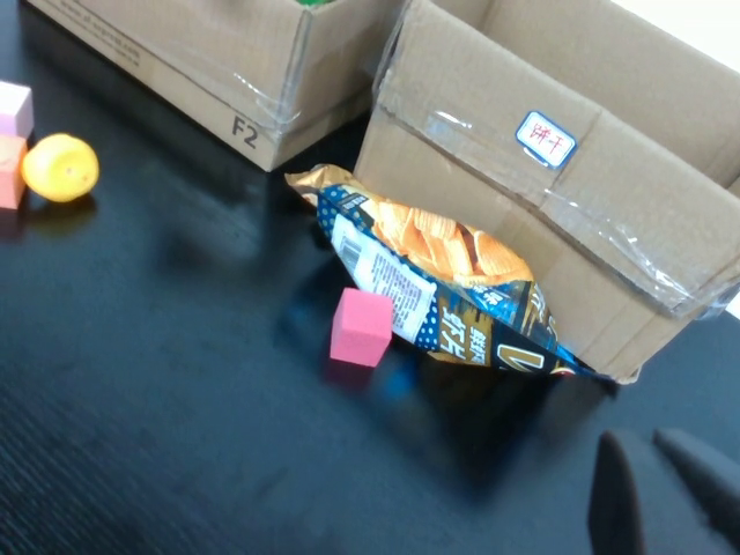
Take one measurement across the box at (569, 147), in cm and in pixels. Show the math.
Actual size ≈ 22.2 cm
Endpoints: (498, 236), (663, 32)
Size in pixels = √((663 − 498)² + (236 − 32)²) = 262 px
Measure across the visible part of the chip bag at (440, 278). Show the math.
Actual size ≈ 9.6 cm
Endpoints: (404, 338), (471, 228)
Size in pixels = √((471 − 404)² + (338 − 228)²) = 129 px
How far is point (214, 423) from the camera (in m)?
0.441
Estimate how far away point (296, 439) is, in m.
0.452
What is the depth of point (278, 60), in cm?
53.3
